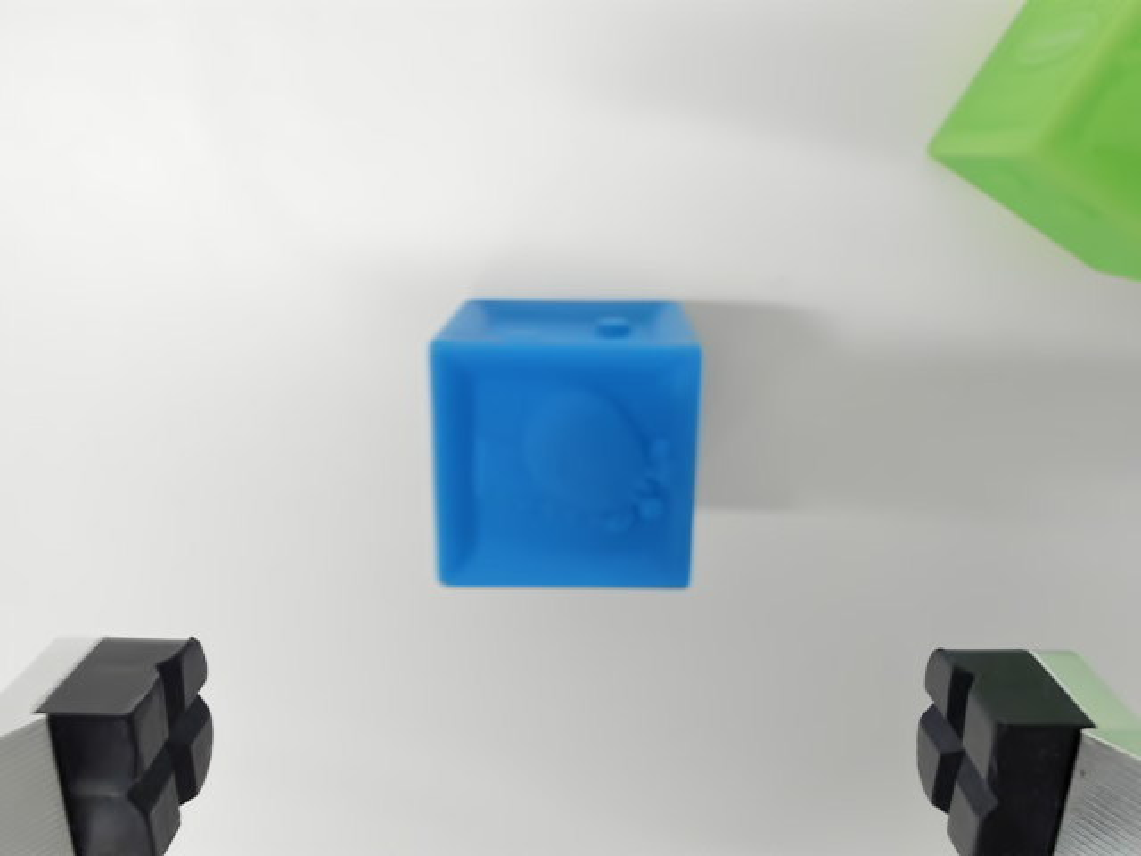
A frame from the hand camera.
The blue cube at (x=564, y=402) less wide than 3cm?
No

